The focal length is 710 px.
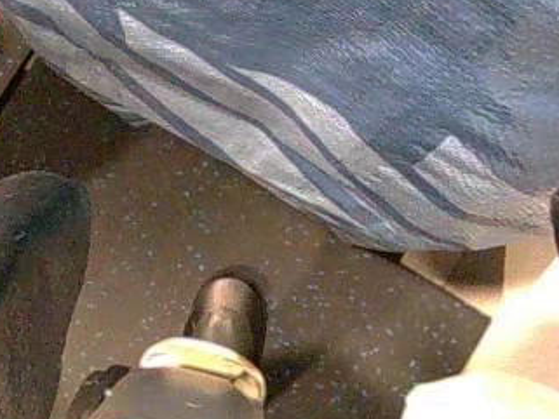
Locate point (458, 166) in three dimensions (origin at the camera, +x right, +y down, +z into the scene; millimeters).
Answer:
(59, -15, 240)

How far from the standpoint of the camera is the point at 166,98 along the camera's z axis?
338 millimetres

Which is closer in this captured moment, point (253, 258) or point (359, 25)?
point (359, 25)

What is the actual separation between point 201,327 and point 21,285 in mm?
544

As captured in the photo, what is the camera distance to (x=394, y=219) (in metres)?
0.338

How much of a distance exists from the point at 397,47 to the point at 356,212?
18.6 centimetres

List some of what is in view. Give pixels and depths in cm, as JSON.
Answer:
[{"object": "speckled floor", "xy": [246, 211], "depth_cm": 63.7}]

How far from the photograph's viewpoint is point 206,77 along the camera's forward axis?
0.922 feet

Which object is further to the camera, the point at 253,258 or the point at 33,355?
the point at 253,258

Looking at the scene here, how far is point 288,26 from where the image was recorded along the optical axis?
0.678ft

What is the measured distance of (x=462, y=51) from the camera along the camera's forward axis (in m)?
0.174

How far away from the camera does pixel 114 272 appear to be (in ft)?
2.103

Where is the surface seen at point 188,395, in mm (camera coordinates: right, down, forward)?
(-33, 67, 261)

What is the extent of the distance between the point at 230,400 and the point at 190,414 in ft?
0.114

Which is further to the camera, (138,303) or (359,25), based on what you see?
(138,303)

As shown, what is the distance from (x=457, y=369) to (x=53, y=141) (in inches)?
16.46

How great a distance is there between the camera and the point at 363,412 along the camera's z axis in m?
0.656

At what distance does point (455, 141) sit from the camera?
0.225m
